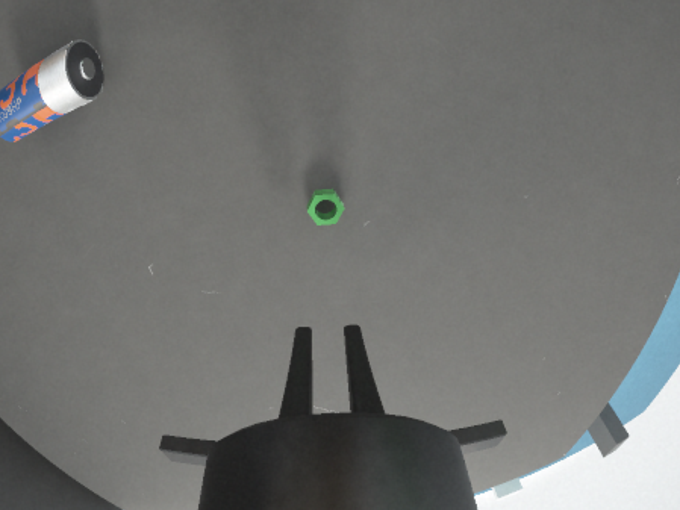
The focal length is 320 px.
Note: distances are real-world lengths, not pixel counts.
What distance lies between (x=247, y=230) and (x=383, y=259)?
0.206ft

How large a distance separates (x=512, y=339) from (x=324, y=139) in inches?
6.85

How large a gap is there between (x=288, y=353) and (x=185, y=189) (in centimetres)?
10.3

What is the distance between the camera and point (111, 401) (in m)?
0.193

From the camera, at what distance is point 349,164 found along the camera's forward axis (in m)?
0.125

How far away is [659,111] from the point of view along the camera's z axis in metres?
0.117

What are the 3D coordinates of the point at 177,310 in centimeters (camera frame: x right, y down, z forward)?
(-8.4, 2.9, 15.3)

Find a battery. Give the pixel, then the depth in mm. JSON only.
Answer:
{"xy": [47, 91], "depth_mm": 71}

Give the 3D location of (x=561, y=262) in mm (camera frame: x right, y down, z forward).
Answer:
(132, 5, 163)

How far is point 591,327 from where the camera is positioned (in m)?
0.203

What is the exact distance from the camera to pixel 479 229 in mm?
146

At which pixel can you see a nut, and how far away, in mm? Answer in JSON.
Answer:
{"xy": [329, 215], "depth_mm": 132}

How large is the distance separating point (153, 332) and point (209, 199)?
0.297 feet

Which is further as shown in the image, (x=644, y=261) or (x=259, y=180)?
(x=644, y=261)

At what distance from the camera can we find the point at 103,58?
0.089 meters

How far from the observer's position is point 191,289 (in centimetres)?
14.7

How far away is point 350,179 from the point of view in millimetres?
128

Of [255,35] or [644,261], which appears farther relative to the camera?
[644,261]

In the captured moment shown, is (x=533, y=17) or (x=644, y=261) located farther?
(x=644, y=261)
